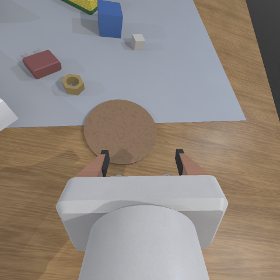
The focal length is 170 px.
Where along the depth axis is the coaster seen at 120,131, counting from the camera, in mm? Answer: 234 mm
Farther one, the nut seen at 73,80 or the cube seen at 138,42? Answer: the cube
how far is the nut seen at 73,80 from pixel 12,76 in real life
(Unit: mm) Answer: 79 mm
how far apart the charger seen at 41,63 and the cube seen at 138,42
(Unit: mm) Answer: 161 mm
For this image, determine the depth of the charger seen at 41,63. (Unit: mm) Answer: 237 mm
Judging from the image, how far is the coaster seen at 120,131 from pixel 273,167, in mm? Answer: 258 mm
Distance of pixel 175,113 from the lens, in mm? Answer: 271 mm
